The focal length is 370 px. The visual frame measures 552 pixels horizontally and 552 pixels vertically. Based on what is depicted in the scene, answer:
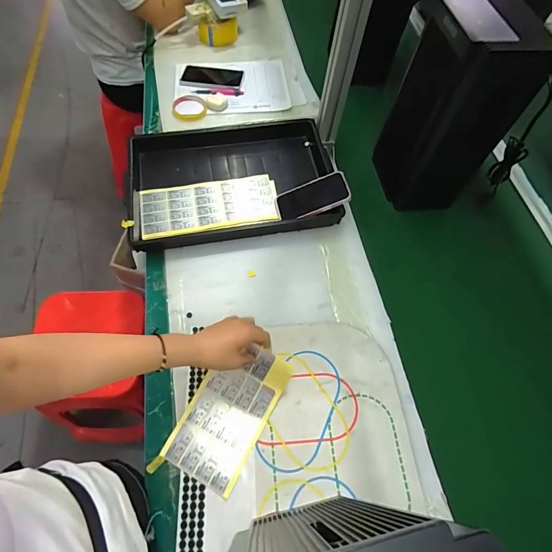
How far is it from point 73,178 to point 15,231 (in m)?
0.376

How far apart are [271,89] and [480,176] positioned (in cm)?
55.5

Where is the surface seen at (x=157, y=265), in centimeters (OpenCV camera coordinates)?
(-23.1, -2.1, 72.2)

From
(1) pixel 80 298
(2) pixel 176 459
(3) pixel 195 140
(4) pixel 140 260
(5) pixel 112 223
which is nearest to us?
(2) pixel 176 459

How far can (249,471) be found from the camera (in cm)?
56.6

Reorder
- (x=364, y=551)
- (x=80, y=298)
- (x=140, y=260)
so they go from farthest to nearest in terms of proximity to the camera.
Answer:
(x=140, y=260) → (x=80, y=298) → (x=364, y=551)

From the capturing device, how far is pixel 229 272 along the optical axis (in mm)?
715

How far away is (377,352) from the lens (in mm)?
656

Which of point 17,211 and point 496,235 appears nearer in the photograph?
point 496,235

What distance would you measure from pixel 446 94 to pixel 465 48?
0.077 meters

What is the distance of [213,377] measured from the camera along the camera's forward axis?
24.02 inches

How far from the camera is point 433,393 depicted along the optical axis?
3.216 ft

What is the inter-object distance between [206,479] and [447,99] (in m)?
0.712

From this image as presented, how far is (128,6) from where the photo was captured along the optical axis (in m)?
0.996

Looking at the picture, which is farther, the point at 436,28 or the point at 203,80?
the point at 203,80

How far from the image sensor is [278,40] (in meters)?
1.033

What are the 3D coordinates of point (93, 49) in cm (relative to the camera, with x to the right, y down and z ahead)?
(-59.9, -74.1, 117.8)

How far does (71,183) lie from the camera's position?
176.7 cm

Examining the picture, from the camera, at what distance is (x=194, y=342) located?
504 millimetres

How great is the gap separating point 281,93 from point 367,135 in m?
0.302

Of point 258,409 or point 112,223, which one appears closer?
point 258,409

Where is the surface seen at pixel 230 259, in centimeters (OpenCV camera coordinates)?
(-8.9, -3.1, 72.8)

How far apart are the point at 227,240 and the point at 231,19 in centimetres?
66.6
